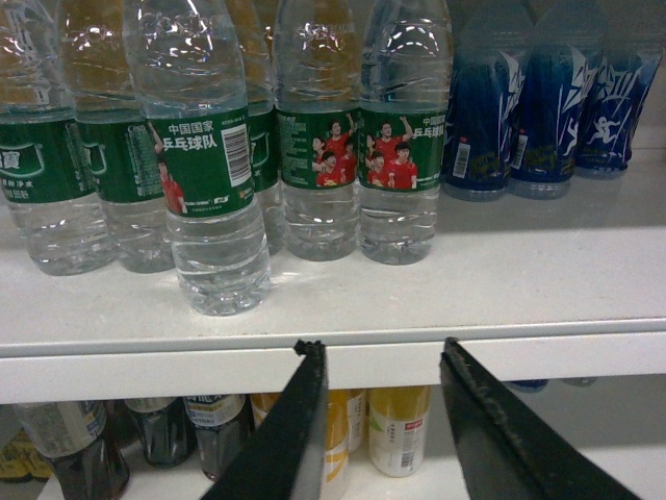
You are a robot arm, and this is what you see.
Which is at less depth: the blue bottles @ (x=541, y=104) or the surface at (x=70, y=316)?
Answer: The surface at (x=70, y=316).
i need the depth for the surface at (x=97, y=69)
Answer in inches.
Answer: 10.0 inches.
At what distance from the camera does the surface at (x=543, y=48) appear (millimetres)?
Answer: 399 millimetres.
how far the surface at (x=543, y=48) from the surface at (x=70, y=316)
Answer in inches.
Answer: 18.3 inches.
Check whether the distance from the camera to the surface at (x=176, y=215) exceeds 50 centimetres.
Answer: Nope.
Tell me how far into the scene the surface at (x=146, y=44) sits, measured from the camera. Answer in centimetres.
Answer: 20.1 centimetres.
